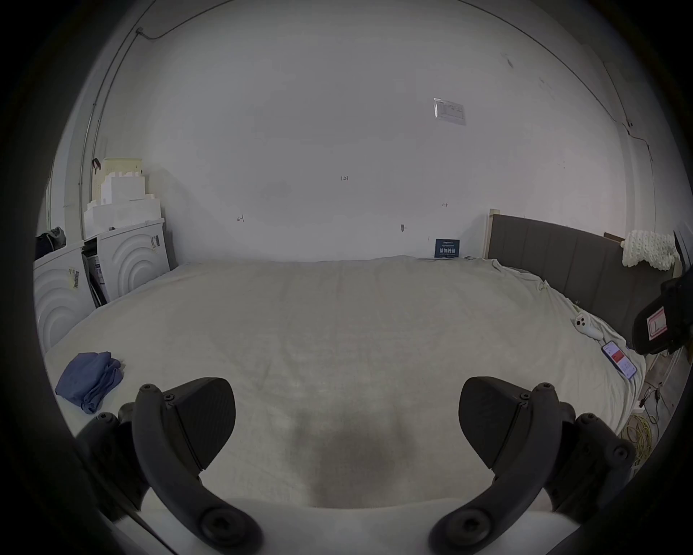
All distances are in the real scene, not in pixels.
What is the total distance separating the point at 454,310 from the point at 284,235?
0.986 m

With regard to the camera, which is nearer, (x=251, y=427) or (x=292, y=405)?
(x=251, y=427)

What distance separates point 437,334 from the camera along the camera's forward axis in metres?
0.458

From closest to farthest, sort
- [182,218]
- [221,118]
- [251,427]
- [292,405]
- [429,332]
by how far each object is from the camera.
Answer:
1. [251,427]
2. [292,405]
3. [429,332]
4. [221,118]
5. [182,218]

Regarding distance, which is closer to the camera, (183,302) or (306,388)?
(306,388)

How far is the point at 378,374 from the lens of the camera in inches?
13.90

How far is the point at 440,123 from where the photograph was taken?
36.77 inches

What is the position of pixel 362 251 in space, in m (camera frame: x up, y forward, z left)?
(0.157, 1.200, -0.093)

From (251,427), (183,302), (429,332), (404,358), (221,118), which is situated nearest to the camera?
(251,427)

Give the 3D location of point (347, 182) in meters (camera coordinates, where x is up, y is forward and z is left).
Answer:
(0.537, 1.068, 0.001)

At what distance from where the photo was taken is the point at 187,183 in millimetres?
1009

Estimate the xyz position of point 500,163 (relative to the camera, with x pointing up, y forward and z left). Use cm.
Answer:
(78.4, 99.9, -104.8)

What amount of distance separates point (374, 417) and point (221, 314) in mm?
505

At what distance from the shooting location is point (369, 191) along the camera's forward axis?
108.7 centimetres

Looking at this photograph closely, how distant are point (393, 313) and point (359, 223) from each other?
2.377 ft

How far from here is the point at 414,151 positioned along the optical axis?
1.005 metres

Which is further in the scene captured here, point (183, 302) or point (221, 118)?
point (221, 118)

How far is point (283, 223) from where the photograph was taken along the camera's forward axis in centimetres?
113.7

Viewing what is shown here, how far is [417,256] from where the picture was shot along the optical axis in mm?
1215

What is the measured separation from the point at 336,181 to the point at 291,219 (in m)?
0.334

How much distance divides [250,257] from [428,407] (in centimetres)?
123.4

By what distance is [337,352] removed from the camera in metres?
0.412

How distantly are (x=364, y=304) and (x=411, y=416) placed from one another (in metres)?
0.378
